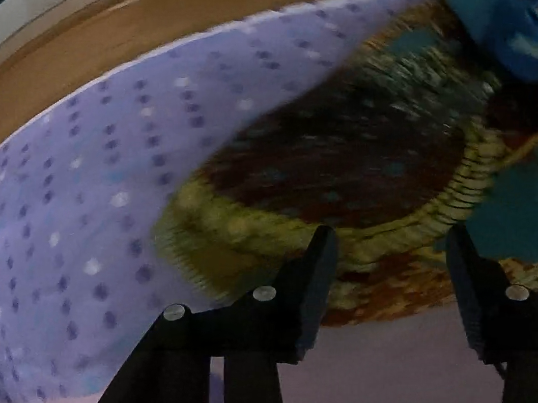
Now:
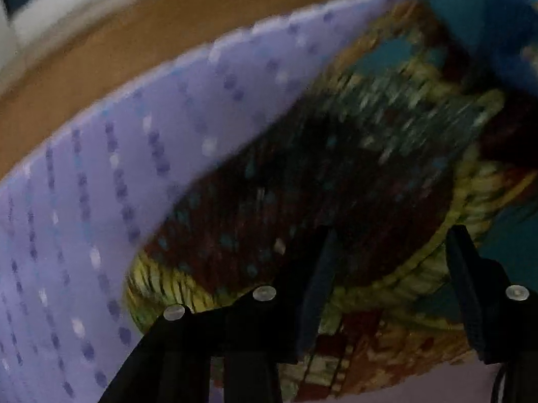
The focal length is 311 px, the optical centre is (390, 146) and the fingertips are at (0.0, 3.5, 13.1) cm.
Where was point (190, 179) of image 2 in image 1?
[225, 132]
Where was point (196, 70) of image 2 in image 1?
[229, 40]
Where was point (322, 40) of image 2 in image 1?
[348, 27]
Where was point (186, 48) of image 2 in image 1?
[218, 20]
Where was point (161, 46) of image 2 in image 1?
[193, 16]
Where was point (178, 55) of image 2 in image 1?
[211, 26]
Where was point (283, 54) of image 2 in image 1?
[312, 34]
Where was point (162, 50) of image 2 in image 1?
[195, 20]
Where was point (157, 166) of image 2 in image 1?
[191, 120]
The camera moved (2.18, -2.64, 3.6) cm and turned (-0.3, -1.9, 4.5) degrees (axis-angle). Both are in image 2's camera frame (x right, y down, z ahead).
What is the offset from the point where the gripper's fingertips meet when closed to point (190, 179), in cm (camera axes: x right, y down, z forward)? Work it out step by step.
Same point in image 1: (225, 132)
Lens distortion: too large to triangulate
Depth by eye ≈ 19.7 cm
Right of the camera ≈ -15.1 cm
Down from the camera ≈ 2.5 cm
From the fingertips = (right, down, depth) - fingertips = (-15.1, 2.5, 19.7) - (0.0, 3.5, 13.1) = (-15.1, -1.0, 6.6) cm
Between the fingers? no
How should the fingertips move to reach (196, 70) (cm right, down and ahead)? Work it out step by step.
Same point in image 1: (229, 40)
Lens distortion: too large to triangulate
Depth by eye ≈ 25.7 cm
Right of the camera ≈ -19.2 cm
Down from the camera ≈ -7.4 cm
From the fingertips = (right, down, depth) - fingertips = (-19.2, -7.4, 25.7) - (0.0, 3.5, 13.1) = (-19.2, -10.9, 12.6) cm
Between the fingers? no
